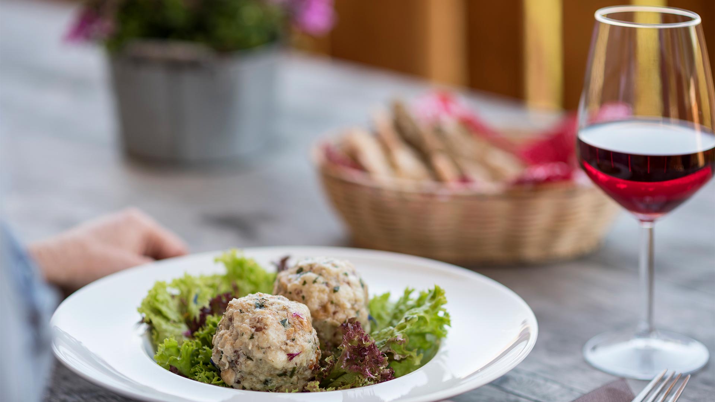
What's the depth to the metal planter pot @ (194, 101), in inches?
Approx. 44.9 inches
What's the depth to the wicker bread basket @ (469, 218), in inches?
Approx. 34.3 inches
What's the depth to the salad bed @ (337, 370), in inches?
Approx. 24.7 inches
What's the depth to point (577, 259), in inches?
Approx. 35.5 inches
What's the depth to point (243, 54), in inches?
Approx. 45.2 inches
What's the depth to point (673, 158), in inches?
Approx. 26.7 inches
